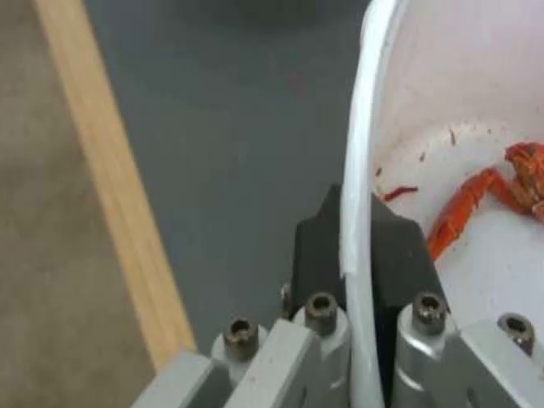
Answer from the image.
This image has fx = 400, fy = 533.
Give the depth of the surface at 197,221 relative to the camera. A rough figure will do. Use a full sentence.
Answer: The surface at 197,221 has a depth from the camera of 24 cm.
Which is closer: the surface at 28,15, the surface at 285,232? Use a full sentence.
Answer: Of the surface at 285,232 and the surface at 28,15, the one nearer the lens is the surface at 285,232.
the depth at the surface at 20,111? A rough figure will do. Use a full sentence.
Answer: The camera sees the surface at 20,111 at a depth of 124 cm.
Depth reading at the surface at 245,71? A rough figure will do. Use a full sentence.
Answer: Relative to the camera, the surface at 245,71 sits at a depth of 30 cm.
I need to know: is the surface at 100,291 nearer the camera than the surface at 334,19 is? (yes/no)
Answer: No
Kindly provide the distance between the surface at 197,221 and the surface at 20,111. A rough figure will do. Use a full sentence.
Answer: The straight-line distance between the surface at 197,221 and the surface at 20,111 is 123 cm.
